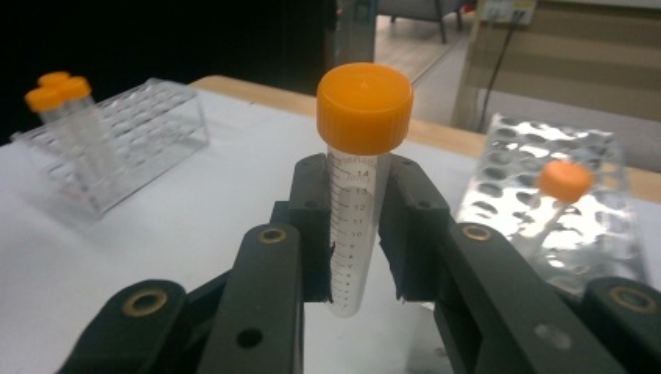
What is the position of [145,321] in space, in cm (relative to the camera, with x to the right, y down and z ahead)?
(-2.8, 2.1, 5.1)

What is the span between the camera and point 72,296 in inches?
10.20

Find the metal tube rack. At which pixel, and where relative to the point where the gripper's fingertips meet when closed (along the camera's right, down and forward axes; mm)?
[515, 147], offset (147, -40, 171)

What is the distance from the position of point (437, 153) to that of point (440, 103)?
186.1cm

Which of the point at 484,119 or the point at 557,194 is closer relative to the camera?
the point at 557,194

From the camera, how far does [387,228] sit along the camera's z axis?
0.293 feet

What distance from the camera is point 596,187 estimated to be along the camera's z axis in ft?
0.782

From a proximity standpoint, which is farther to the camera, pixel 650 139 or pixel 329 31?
pixel 650 139

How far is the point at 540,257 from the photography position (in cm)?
18.9

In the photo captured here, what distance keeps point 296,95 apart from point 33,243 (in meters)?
0.415

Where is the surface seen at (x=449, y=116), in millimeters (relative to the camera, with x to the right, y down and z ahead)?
(698, -413, 1974)

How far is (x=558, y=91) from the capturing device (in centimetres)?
129.0

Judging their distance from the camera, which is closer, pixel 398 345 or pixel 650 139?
pixel 398 345

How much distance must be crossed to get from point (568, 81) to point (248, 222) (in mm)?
1413

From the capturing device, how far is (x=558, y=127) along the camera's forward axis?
308 mm

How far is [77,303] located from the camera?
25.4cm

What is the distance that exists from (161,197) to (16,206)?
14.4 cm

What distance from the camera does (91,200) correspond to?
31.5cm

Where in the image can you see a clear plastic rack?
(147,117)

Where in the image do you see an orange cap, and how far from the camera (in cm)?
(365, 109), 6.0 cm
